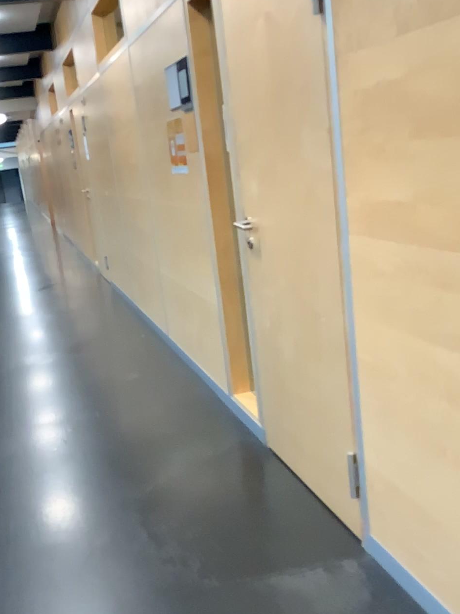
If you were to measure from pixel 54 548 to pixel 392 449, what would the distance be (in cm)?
132

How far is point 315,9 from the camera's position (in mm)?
2272

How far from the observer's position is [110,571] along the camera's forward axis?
260 centimetres

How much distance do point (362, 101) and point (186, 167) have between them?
6.97 feet

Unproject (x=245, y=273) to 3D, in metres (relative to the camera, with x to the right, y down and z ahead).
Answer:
(0.07, -0.15, 3.48)

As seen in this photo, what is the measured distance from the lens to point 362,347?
238cm

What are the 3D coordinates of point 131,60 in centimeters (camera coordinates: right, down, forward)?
(-61, -152, 485)

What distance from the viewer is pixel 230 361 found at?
3891mm

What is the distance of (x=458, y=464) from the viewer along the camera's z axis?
1.92 m

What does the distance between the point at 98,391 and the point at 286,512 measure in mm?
2022

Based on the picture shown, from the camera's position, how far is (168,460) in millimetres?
3501

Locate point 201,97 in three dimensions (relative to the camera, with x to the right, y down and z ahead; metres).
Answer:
(-0.14, -1.00, 3.78)

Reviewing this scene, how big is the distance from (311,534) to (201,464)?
32.9 inches

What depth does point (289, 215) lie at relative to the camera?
2.74 m

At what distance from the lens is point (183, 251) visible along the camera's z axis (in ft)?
14.6

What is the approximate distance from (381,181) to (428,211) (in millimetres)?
248

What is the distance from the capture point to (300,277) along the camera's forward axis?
2762mm
